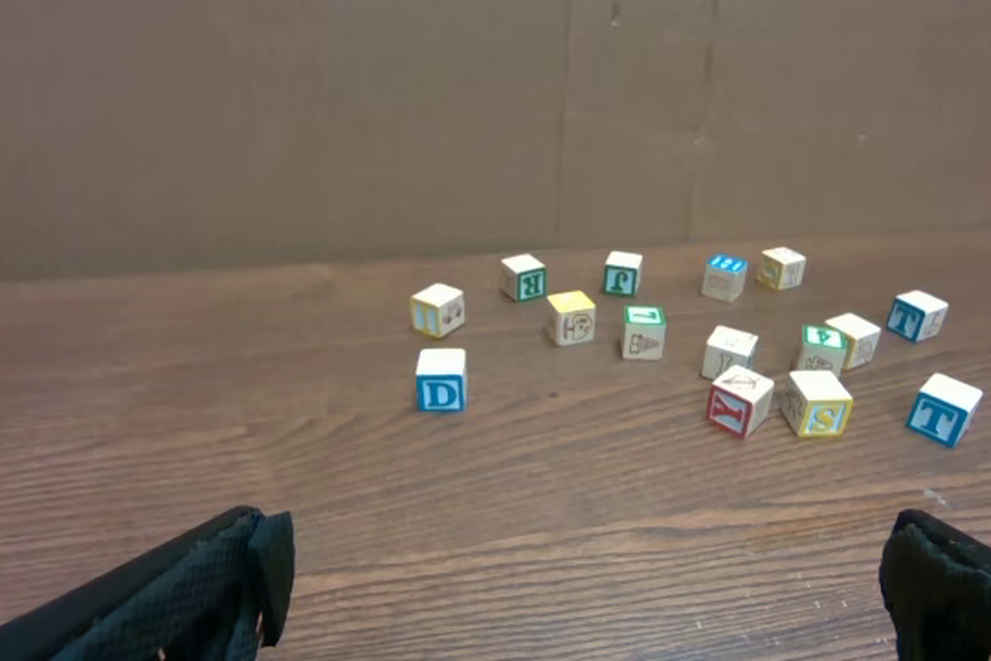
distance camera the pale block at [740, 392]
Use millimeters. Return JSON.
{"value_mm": 368}

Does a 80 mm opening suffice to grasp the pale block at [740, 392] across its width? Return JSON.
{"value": true}

